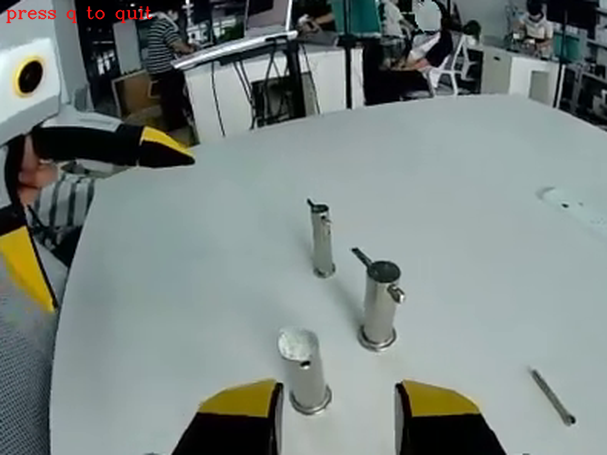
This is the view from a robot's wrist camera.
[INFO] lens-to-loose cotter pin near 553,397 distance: 14.6 centimeters
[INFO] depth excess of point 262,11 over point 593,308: 50.4 centimeters
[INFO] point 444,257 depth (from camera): 27.3 centimeters
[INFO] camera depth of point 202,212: 37.7 centimeters
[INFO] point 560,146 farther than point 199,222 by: 11.7 centimeters
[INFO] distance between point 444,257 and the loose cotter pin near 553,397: 15.8 centimeters
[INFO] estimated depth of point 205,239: 33.3 centimeters
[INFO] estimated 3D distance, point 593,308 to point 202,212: 42.6 centimeters
